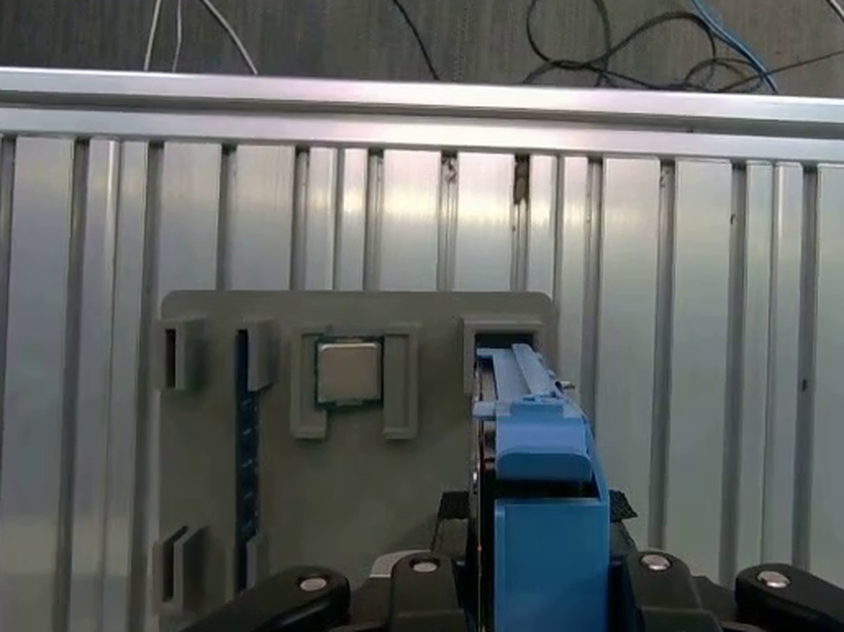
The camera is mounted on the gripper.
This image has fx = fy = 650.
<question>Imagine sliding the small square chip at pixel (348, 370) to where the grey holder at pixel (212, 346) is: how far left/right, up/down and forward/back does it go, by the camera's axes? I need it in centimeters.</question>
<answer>left 7.4 centimetres, then up 1.2 centimetres, then forward 0.8 centimetres</answer>
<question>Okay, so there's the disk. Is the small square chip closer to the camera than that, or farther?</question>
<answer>farther</answer>
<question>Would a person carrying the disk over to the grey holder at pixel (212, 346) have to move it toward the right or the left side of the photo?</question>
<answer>left</answer>
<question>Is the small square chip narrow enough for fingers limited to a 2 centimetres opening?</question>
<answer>no</answer>
